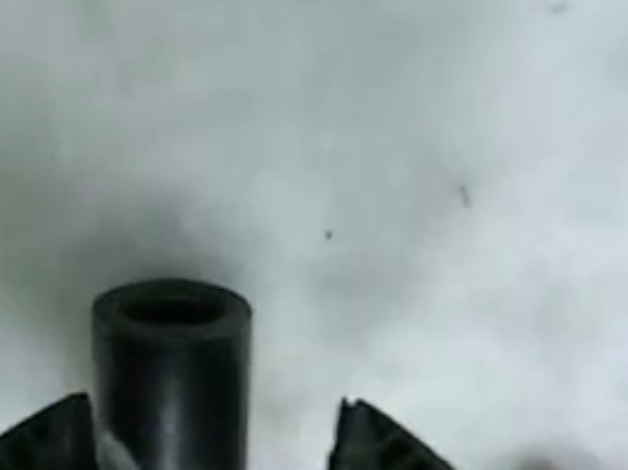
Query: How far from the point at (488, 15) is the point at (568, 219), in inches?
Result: ~1 in
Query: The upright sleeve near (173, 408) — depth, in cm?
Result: ~12 cm
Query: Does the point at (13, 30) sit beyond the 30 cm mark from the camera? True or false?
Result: False
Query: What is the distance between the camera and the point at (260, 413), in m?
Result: ~0.15 m
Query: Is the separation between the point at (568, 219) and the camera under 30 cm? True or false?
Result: True
